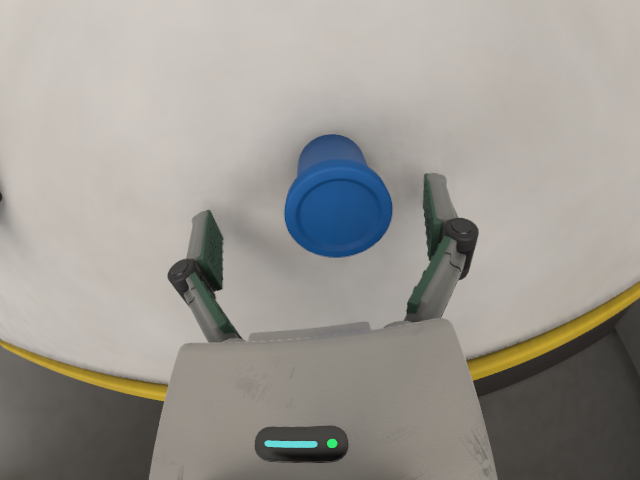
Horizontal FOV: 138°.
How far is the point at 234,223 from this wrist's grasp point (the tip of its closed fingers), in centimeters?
6.9

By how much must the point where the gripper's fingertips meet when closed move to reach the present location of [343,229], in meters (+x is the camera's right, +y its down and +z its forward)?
(0.013, 0.015, -0.036)

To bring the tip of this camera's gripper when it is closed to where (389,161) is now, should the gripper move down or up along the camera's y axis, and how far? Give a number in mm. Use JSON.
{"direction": "up", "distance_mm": 31}

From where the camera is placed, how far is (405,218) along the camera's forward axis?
0.189 meters

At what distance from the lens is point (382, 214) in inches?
4.50

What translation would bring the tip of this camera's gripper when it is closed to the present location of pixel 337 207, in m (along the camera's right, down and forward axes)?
(0.010, 0.005, -0.043)

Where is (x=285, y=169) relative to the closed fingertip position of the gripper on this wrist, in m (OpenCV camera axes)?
(-0.020, -0.025, 0.006)

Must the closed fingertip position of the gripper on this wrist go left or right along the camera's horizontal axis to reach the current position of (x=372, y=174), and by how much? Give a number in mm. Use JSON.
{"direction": "right", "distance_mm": 23}

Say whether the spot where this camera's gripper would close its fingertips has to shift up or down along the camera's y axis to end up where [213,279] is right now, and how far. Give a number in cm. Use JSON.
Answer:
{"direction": "down", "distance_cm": 4.0}

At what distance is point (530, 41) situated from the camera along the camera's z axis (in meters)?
0.099

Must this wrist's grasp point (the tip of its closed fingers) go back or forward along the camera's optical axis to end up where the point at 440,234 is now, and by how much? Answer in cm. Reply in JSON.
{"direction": "back", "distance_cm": 4.4}

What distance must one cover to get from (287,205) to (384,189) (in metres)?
0.041

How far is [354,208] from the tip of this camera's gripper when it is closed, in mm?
46

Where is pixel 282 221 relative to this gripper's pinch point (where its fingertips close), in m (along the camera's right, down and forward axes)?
(-0.025, 0.006, 0.031)

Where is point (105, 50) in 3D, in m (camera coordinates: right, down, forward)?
(-0.138, -0.122, 0.098)

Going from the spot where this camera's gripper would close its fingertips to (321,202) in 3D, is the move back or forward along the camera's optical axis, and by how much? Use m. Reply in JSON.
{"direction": "back", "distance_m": 0.045}

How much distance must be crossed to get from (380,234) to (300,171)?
5.1 cm

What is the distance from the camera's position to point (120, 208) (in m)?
0.174

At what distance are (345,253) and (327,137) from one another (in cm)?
6.7

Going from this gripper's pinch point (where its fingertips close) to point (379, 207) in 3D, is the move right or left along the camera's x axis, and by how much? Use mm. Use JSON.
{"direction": "right", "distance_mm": 28}
